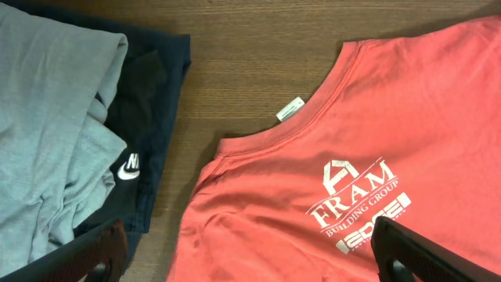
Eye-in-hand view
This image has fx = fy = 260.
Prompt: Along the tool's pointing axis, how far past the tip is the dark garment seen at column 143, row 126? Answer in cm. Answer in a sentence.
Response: In the pointing direction, the distance still to close between the jaws and the dark garment seen at column 143, row 126 is 15.1 cm.

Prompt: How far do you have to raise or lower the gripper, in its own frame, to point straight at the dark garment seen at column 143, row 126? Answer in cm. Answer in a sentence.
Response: In the gripper's own frame, the vertical correction needed to align with the dark garment seen at column 143, row 126 is 2.1 cm down.

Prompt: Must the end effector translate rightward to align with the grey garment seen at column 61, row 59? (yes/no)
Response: No.

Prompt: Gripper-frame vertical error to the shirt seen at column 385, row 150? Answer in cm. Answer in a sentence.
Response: In the end effector's frame, the vertical correction needed to align with the shirt seen at column 385, row 150 is 6.0 cm down.

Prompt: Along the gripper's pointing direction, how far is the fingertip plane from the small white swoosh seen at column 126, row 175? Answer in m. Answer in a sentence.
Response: Ignoring sideways offset, the small white swoosh seen at column 126, row 175 is ahead of the fingertips along the tool axis by 0.126 m.

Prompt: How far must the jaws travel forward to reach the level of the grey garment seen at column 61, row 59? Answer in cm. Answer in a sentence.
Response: The axial distance from the jaws to the grey garment seen at column 61, row 59 is 13.3 cm.

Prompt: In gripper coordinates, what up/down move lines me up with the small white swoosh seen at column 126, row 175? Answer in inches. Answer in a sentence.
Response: The up/down move of the end effector in its own frame that lines it up with the small white swoosh seen at column 126, row 175 is 2.4 in down.

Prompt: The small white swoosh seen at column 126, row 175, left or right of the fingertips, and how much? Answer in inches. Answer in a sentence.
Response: Measured sideways from the fingers, the position of the small white swoosh seen at column 126, row 175 is 4.5 in to the left.

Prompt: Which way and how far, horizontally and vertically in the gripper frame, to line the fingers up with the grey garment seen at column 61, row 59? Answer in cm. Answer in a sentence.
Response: The sideways and vertical offset from the gripper's axis to the grey garment seen at column 61, row 59 is 14.7 cm to the left and 4.3 cm up.

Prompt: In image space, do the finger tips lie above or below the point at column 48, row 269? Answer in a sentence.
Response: In the shot, the finger tips are above the point at column 48, row 269.

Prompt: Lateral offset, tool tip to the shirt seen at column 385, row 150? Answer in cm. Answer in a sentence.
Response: The left/right displacement of the shirt seen at column 385, row 150 relative to the tool tip is 15.0 cm to the right.

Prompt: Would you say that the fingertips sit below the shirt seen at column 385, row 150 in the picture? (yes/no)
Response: Yes.

